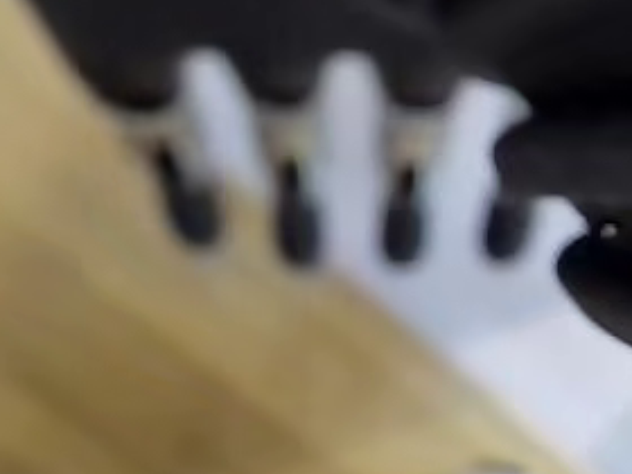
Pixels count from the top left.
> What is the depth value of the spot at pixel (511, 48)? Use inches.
2.9
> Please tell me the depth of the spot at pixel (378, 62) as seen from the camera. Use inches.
4.3
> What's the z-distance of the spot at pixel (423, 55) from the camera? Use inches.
4.2
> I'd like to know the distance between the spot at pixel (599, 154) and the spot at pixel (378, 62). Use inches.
1.9
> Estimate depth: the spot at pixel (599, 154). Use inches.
2.7
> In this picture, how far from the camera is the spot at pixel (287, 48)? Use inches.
4.2
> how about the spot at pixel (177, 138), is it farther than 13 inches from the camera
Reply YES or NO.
NO
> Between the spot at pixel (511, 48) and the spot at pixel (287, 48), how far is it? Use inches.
1.6
